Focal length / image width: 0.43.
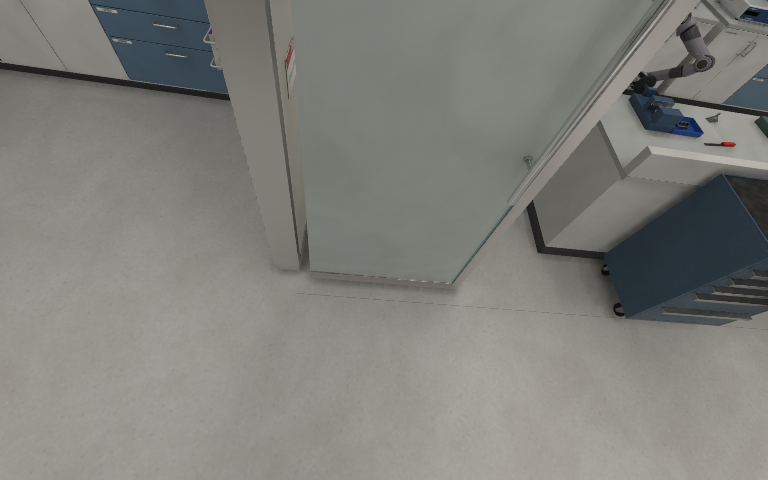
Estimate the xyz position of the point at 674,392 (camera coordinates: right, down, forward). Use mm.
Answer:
(1771, 930, 2078)

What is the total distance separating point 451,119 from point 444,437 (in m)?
1.562

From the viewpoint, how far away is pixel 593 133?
2.015 m

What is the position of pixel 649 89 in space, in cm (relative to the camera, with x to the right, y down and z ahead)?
(159.1, -90.2, 204.3)

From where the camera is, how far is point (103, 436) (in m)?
1.555

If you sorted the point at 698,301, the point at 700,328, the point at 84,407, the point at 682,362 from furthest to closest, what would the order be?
the point at 700,328
the point at 682,362
the point at 698,301
the point at 84,407

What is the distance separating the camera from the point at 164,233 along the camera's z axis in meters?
2.113

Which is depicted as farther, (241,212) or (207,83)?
(207,83)

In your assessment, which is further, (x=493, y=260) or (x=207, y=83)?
(x=207, y=83)

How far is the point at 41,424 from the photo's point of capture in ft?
5.064

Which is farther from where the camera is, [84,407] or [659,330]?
[659,330]

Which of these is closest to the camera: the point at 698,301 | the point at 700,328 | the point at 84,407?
the point at 84,407

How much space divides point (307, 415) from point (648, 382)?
203.8cm

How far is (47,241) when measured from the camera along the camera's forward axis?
1977 millimetres

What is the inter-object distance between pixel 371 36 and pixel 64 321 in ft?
6.857

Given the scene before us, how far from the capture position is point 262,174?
1.379 m

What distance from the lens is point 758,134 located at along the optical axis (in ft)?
7.063

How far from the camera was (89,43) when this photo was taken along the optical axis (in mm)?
2356

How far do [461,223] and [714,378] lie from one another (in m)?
2.072

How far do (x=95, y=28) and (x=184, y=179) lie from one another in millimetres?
1138

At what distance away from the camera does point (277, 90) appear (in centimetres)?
107.1

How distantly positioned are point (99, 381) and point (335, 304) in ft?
3.936

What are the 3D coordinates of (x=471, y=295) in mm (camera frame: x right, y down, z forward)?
(568, 360, 2212)
